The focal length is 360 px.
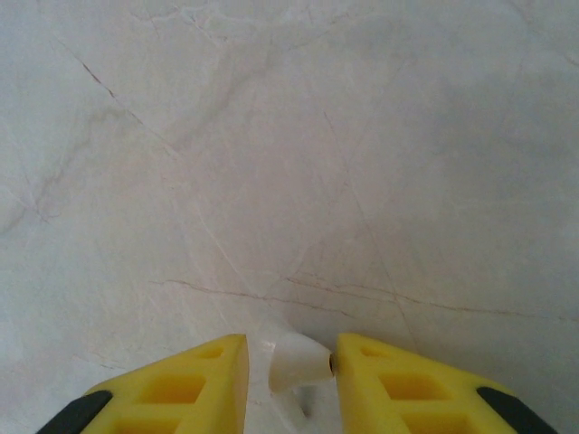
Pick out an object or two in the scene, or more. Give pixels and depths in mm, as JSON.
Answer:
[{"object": "small white earbud", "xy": [298, 363], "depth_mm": 93}]

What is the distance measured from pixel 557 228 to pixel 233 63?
0.082m

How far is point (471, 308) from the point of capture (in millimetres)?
78

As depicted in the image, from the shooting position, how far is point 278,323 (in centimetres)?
10.3

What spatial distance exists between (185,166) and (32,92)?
0.262ft

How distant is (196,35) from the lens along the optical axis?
0.316ft

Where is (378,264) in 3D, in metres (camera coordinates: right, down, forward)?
(0.022, 0.011, 0.085)

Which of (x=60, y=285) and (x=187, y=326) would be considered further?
(x=60, y=285)

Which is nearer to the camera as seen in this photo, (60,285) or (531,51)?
(531,51)

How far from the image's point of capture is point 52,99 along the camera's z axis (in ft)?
0.427

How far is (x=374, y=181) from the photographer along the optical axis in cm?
8.2

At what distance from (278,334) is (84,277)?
0.295ft

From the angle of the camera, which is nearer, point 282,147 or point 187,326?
point 282,147

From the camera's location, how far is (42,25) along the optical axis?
4.91 inches

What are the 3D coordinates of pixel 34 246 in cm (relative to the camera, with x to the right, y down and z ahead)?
(-11.2, 1.3, 15.7)

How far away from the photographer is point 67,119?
128mm

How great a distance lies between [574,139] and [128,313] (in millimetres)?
142

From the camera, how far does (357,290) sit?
8.9 cm
